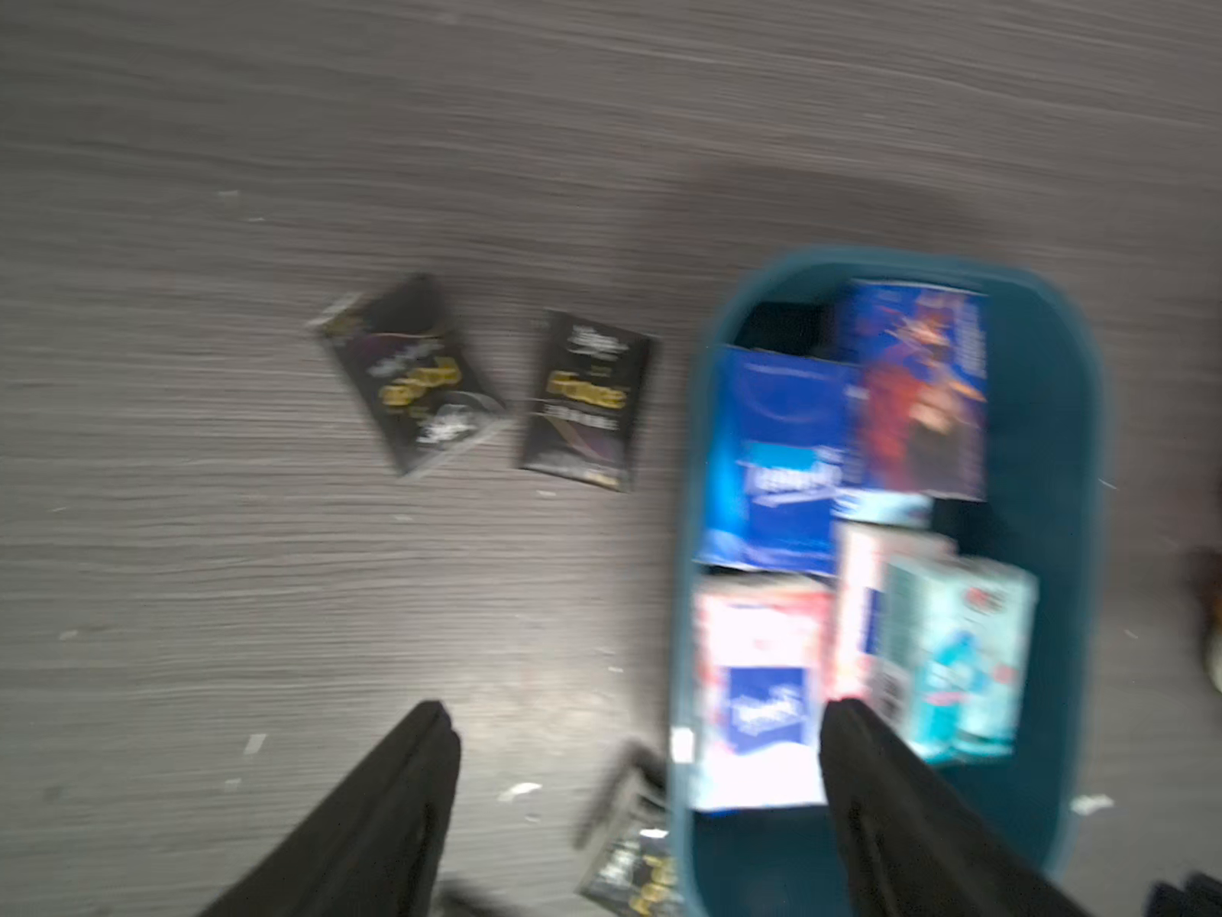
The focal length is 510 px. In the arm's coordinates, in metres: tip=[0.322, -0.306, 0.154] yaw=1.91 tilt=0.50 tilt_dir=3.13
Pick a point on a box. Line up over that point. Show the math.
Box: at (913, 338)
Going straight down, the gripper lands at: (570, 560)
Gap right in the image ~ 0.120 m
Gap up in the image ~ 0.085 m
Image right, in the arm's axes = (cos(yaw), sin(yaw)) = (cos(1.91), sin(1.91)) = (-0.333, 0.943)
Image up, in the arm's axes = (-sin(yaw), cos(yaw)) = (-0.943, -0.333)
Move = gap right * image right + gap up * image up = 0.120 * (-0.333, 0.943) + 0.085 * (-0.943, -0.333) = (-0.120, 0.085) m
New position = tip + move = (0.322, -0.306) + (-0.120, 0.085) = (0.202, -0.221) m
Length of the move = sqrt((-0.120)**2 + 0.085**2) = 0.147 m
Lined up before moving (within 0.02 m)? 0.147 >= 0.02, so no
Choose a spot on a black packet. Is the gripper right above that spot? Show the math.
Black packet: at (394, 338)
Going straight down, the gripper lands at: (570, 560)
Gap right in the image ~ -0.069 m
Gap up in the image ~ 0.087 m
Image right, in the arm's axes = (cos(yaw), sin(yaw)) = (cos(1.91), sin(1.91)) = (-0.333, 0.943)
Image up, in the arm's axes = (-sin(yaw), cos(yaw)) = (-0.943, -0.333)
Move = gap right * image right + gap up * image up = -0.069 * (-0.333, 0.943) + 0.087 * (-0.943, -0.333) = (-0.059, -0.094) m
New position = tip + move = (0.322, -0.306) + (-0.059, -0.094) = (0.263, -0.400) m
Length of the move = sqrt((-0.059)**2 + (-0.094)**2) = 0.111 m
Lined up (within 0.02 m)? 0.111 >= 0.02, so no
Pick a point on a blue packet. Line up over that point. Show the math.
Blue packet: at (776, 460)
Going straight down, the gripper lands at: (570, 560)
Gap right in the image ~ 0.068 m
Gap up in the image ~ 0.044 m
Image right, in the arm's axes = (cos(yaw), sin(yaw)) = (cos(1.91), sin(1.91)) = (-0.333, 0.943)
Image up, in the arm's axes = (-sin(yaw), cos(yaw)) = (-0.943, -0.333)
Move = gap right * image right + gap up * image up = 0.068 * (-0.333, 0.943) + 0.044 * (-0.943, -0.333) = (-0.064, 0.049) m
New position = tip + move = (0.322, -0.306) + (-0.064, 0.049) = (0.258, -0.257) m
Length of the move = sqrt((-0.064)**2 + 0.049**2) = 0.081 m
Lined up before moving (within 0.02 m)? 0.081 >= 0.02, so no
